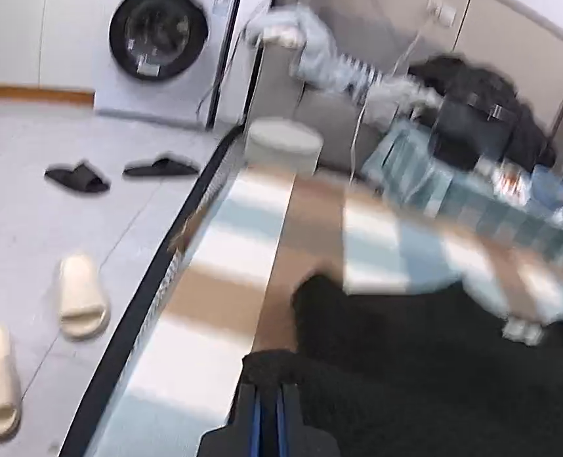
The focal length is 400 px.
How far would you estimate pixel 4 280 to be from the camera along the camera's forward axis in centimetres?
99.1

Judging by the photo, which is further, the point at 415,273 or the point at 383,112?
the point at 383,112

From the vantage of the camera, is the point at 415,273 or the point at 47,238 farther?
the point at 47,238

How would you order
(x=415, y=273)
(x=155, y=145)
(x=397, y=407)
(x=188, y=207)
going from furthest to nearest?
(x=155, y=145)
(x=188, y=207)
(x=415, y=273)
(x=397, y=407)

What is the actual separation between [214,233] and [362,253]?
17.7cm

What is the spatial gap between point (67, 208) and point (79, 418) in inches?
36.03

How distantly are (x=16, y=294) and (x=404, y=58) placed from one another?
2.63 meters

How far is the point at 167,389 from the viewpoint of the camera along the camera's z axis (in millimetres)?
260

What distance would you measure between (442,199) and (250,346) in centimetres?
104.7

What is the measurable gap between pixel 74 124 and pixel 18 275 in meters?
1.33

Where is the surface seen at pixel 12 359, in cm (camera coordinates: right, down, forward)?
(-63.2, 28.6, 75.2)

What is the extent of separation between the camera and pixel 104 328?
935mm

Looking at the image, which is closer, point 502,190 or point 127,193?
point 502,190

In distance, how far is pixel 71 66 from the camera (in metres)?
2.18

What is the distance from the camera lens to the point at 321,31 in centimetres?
191.1

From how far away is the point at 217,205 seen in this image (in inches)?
19.41

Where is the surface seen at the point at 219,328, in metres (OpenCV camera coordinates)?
(-0.052, 0.082, 0.323)

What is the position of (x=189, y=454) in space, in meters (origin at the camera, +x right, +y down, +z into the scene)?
(-0.059, 0.142, 0.221)

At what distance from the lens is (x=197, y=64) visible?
2.18 metres

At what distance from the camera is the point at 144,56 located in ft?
6.98

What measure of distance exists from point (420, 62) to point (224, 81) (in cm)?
132.5

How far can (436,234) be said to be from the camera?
0.59m

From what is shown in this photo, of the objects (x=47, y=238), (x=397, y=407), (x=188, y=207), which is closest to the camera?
(x=397, y=407)
